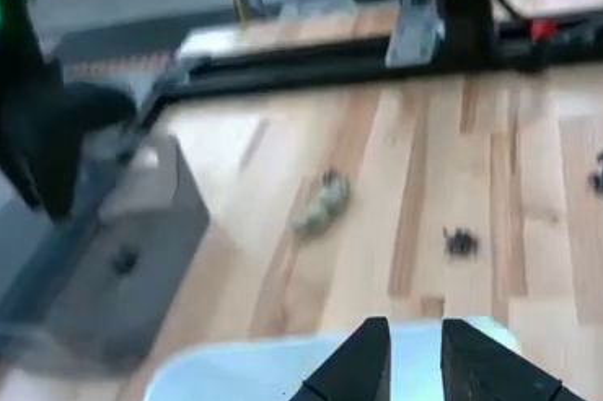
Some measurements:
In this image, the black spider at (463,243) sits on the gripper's right.
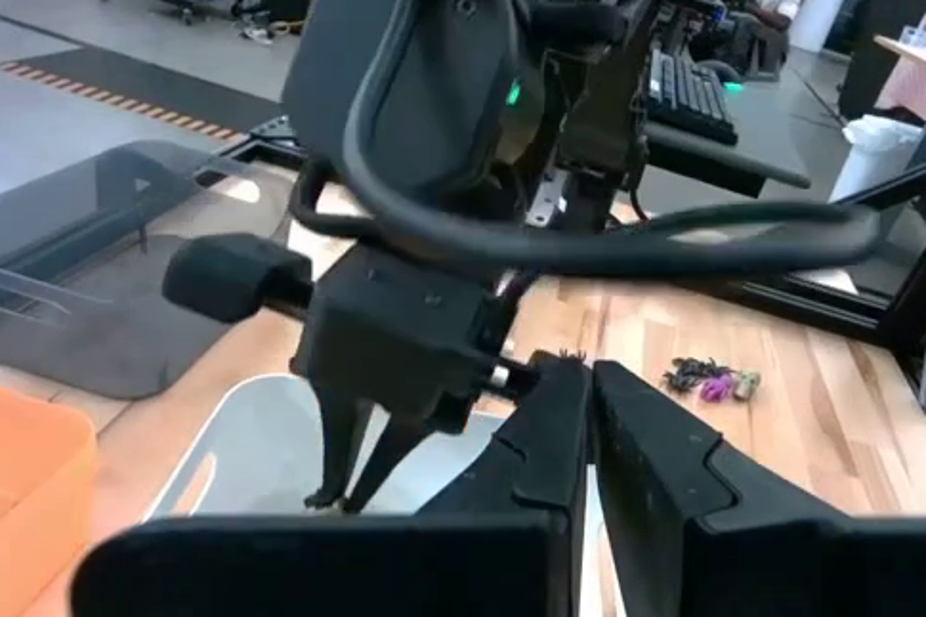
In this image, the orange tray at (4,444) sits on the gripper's left.
